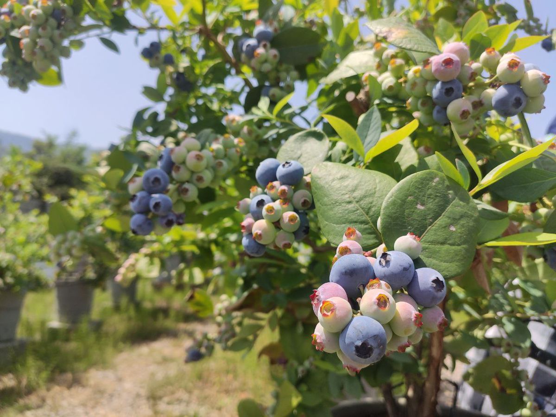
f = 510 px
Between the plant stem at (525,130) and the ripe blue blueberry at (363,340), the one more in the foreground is the ripe blue blueberry.
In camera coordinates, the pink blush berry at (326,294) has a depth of 18.1 cm.
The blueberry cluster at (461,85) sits 25.6 cm from the camera.
